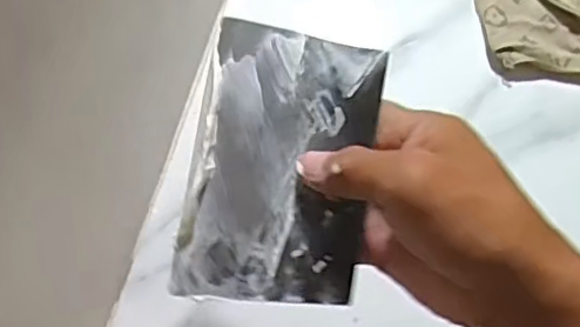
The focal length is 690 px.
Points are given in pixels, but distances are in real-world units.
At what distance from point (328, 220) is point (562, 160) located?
0.255 meters

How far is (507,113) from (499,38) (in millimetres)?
56

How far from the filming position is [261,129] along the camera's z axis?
0.345 m

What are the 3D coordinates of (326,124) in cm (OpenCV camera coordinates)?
(1.8, -1.9, 33.6)

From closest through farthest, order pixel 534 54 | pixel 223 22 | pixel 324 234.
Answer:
pixel 324 234 < pixel 223 22 < pixel 534 54

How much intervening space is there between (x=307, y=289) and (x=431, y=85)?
0.270 metres

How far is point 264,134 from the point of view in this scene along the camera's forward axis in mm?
344

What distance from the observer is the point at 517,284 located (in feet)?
0.900

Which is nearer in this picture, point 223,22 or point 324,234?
point 324,234

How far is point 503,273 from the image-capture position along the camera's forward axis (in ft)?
0.902

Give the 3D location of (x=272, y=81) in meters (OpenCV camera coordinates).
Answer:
(-0.009, -0.041, 0.346)

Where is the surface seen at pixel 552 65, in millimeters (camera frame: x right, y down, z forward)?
(195, -73, 512)

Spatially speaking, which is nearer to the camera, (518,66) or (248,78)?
(248,78)

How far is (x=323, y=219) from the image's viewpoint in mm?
331

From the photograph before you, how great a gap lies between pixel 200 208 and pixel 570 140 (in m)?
0.296

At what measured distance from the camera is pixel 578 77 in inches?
20.41

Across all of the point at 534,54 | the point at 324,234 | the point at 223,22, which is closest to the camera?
the point at 324,234

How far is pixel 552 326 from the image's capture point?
0.278 m

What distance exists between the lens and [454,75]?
21.19 inches

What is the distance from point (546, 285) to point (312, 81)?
14.3 cm

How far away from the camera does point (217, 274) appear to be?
34.3cm

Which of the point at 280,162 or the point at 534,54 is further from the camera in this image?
the point at 534,54

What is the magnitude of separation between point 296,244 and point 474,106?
25.5cm
